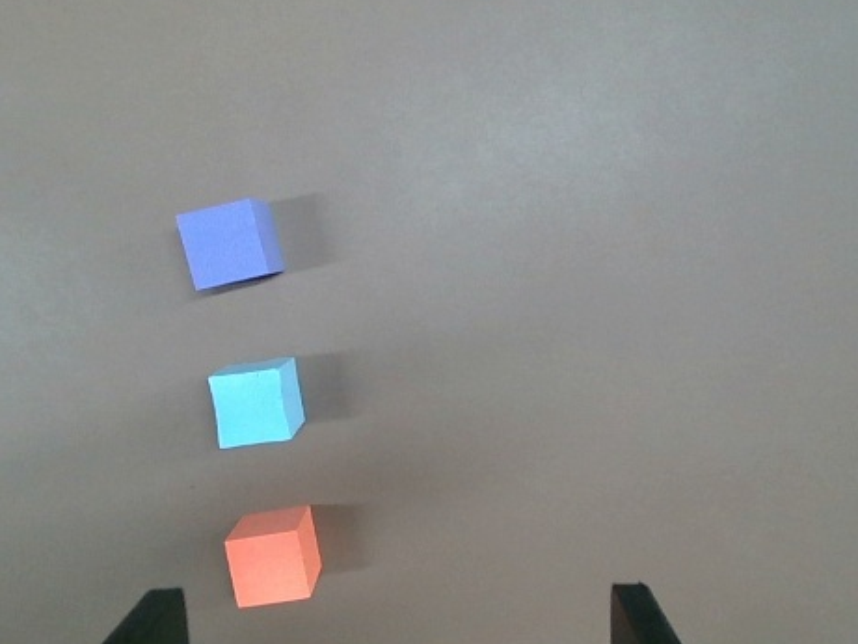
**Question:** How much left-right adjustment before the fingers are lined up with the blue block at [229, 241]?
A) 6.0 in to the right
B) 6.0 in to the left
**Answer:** B)

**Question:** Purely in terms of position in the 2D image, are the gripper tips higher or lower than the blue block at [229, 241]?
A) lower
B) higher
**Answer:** A)

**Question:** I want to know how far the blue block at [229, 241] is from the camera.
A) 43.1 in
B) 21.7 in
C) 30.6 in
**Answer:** B)

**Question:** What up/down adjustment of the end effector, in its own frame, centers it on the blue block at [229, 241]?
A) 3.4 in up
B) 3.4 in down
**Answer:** A)

